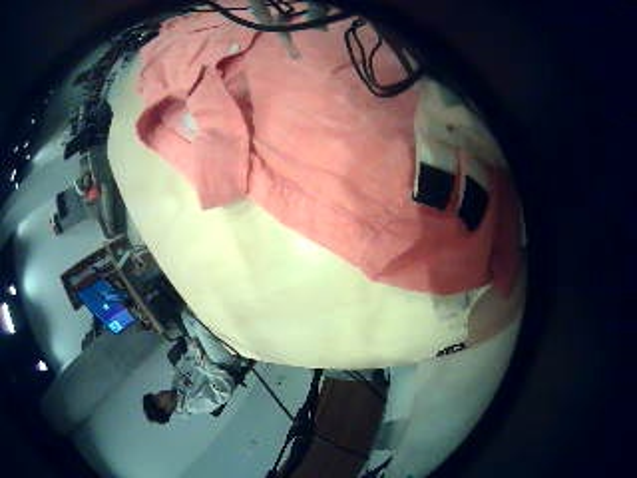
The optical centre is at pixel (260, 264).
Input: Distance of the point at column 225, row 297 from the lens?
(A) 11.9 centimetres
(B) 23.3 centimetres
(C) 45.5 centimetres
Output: (B) 23.3 centimetres
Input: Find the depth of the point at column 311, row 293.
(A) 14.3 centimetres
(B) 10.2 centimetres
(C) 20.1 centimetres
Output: (A) 14.3 centimetres
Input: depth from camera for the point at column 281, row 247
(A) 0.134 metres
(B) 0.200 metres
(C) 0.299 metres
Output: (A) 0.134 metres
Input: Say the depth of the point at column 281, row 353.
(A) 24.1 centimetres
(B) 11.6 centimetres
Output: (A) 24.1 centimetres
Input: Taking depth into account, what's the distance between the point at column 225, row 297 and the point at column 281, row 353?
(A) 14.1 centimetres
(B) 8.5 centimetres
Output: (A) 14.1 centimetres
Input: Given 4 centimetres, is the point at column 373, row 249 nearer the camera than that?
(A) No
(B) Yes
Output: (A) No
